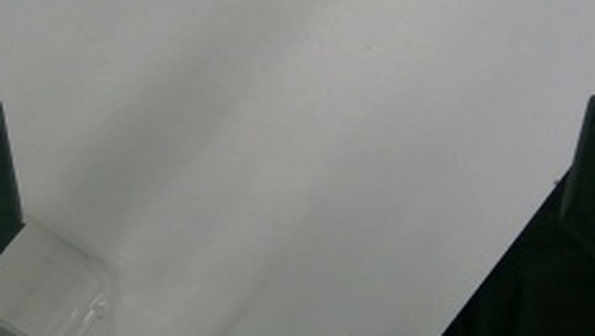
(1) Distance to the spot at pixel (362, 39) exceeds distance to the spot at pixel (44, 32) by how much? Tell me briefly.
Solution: By about 3.2 cm.
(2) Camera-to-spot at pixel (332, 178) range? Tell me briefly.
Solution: 20.2 cm or so.
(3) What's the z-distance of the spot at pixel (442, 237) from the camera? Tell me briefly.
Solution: Around 22.1 cm.
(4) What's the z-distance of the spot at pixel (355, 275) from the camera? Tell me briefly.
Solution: Roughly 21.2 cm.
